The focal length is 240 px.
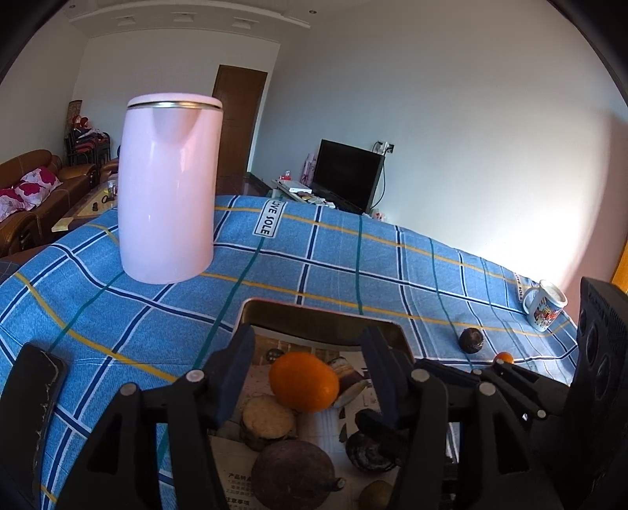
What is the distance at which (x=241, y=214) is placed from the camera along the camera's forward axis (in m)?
0.388

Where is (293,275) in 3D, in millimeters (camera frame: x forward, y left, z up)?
(328, 19, -10)

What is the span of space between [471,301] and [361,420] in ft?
1.290

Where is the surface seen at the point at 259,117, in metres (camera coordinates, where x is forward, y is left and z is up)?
(3.644, 0.858, 2.726)

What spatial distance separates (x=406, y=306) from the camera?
1.069 feet

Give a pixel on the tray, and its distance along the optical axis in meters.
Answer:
(314, 312), 0.210 meters

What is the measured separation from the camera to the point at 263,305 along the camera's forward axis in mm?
207

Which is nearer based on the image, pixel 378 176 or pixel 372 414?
pixel 372 414

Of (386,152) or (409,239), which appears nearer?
(409,239)

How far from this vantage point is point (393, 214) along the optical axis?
5.315 feet

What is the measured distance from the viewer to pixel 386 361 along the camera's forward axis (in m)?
0.086

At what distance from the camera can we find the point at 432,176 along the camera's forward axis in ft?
4.258

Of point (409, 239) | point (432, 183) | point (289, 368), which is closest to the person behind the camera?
point (289, 368)

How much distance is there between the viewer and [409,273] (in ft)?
1.260

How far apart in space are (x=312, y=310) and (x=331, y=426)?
0.101 metres

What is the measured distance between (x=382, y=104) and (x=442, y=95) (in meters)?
0.550

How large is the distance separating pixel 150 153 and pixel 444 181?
151.0 centimetres

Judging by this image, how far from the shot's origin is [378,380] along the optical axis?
8.5cm
